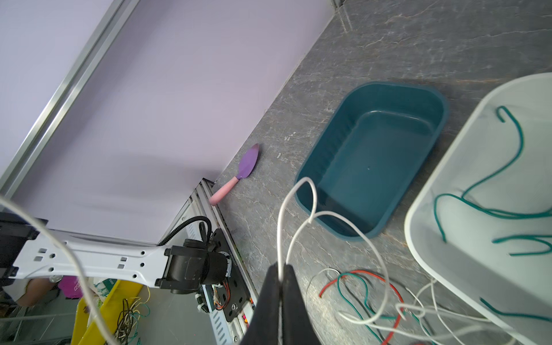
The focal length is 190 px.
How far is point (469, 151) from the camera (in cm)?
25.8
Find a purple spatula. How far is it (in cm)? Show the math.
Position in the image: (248, 162)
Opposite edges: (215, 204), (259, 149)
Span in pixels = sqrt((259 - 215)^2 + (204 - 149)^2) = 70 px
Physical span: about 19.5 cm
Distance = focal length * physical span / span in pixels = 190 * 19.5 / 70 = 52.9 cm
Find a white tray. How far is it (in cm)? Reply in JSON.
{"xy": [472, 265], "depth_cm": 23.2}
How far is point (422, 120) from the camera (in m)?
0.321
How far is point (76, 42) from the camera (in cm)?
39.3
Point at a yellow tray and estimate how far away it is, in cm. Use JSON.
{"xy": [125, 289], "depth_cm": 60.8}
